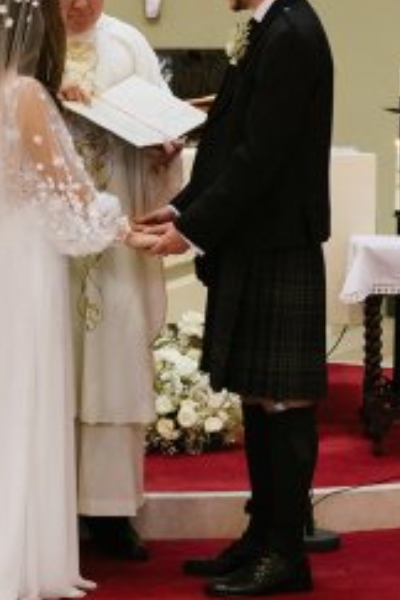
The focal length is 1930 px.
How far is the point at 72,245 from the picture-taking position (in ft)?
17.1

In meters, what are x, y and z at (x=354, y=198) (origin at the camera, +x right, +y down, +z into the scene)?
(0.63, -0.41, 7.90)

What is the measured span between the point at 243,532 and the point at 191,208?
1.27 metres

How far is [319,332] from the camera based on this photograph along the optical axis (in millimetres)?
5232

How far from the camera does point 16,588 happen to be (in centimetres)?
520

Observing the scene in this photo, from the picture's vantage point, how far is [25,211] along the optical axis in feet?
17.1

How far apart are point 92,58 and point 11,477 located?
1337 mm

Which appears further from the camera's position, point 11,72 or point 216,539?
point 216,539

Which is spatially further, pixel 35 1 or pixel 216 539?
pixel 216 539

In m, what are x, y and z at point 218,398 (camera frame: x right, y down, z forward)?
(0.07, 0.36, 7.10)

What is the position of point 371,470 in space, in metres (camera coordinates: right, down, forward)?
(0.58, 0.57, 6.57)

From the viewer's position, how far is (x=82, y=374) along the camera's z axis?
18.0 feet

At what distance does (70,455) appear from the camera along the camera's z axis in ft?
17.4

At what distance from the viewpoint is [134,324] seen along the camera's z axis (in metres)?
5.53

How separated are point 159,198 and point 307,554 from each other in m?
1.16

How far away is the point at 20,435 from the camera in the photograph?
5199 millimetres

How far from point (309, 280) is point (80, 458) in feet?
2.88

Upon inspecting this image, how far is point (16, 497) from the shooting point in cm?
519

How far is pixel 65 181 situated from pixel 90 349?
22.0 inches

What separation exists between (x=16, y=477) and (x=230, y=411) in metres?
2.05
